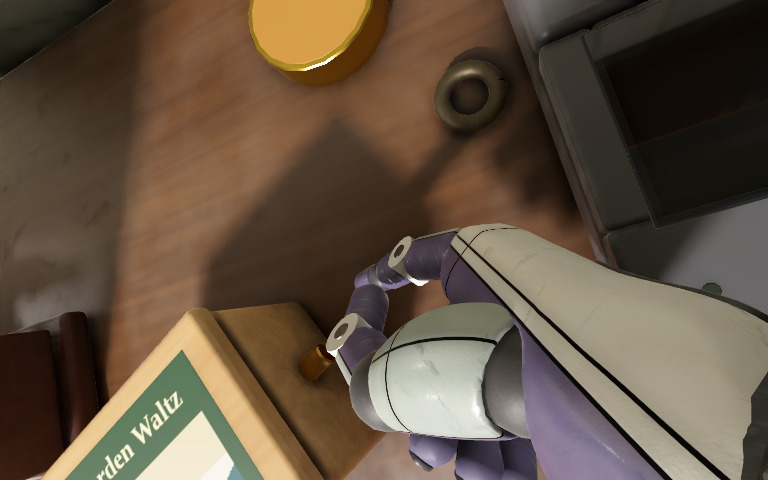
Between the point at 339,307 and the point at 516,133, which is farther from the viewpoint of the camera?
the point at 339,307

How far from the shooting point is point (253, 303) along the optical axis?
0.276 m

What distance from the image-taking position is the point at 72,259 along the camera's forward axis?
343 mm

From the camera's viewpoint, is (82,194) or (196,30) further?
(82,194)

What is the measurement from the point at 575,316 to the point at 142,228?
33.3 centimetres

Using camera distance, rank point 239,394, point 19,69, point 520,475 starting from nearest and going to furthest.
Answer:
point 520,475 < point 239,394 < point 19,69

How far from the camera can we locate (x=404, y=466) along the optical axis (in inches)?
9.15

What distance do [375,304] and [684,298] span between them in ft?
0.353

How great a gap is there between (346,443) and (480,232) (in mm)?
129

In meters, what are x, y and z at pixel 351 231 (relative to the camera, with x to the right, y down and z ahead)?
(-0.020, -0.005, 0.255)

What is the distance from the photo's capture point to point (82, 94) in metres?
0.354

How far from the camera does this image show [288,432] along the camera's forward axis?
0.168 m

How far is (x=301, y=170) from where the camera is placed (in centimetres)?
27.1

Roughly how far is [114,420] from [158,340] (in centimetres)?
11.9

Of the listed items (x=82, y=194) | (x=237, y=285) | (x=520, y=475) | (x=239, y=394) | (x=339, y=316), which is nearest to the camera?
(x=520, y=475)

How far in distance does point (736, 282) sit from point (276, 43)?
26.1cm

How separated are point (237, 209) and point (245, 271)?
0.044m

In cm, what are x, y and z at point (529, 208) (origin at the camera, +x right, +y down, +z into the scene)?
(7.8, -1.7, 22.0)

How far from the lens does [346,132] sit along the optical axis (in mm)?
262

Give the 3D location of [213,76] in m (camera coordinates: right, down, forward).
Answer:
(-0.127, -0.122, 0.304)

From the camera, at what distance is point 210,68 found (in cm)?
30.6

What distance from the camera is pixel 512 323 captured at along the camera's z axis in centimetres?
8.2

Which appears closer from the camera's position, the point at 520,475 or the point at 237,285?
the point at 520,475
